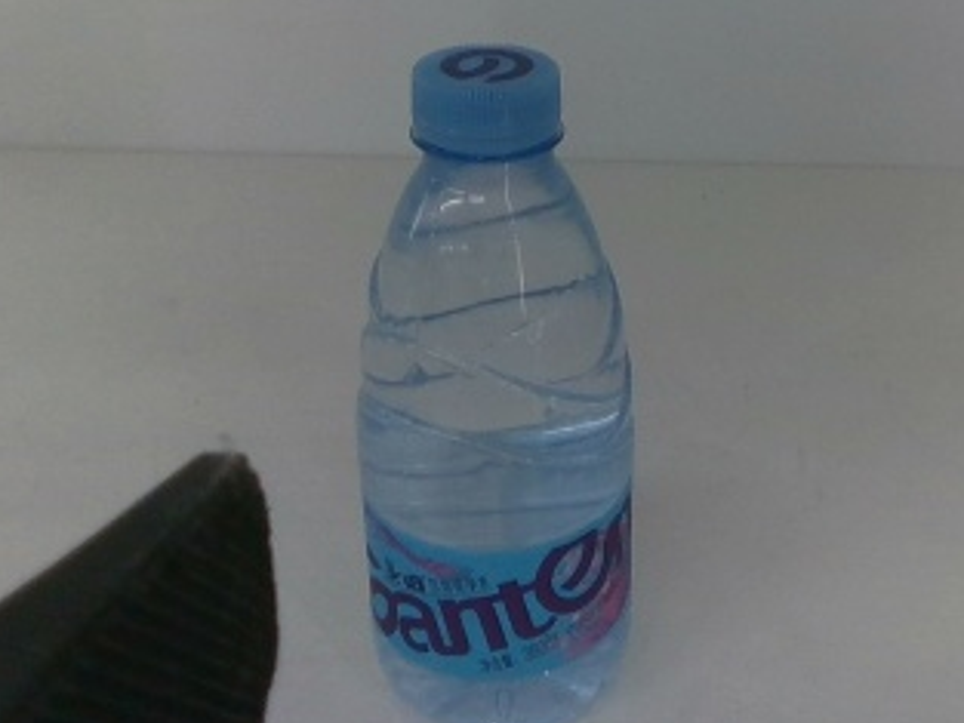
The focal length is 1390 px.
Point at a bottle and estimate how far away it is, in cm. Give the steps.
Location: (497, 367)
Edges: (361, 389), (629, 389)
Size in the image = 629 - 361 = 268 px
True size ≈ 6.3 cm
Distance from the camera = focal length · true size / size in the image = 1390 · 6.3 / 268 = 32.7 cm
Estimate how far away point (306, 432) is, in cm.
45.9
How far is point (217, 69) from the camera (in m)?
0.648
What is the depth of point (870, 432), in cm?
47.9
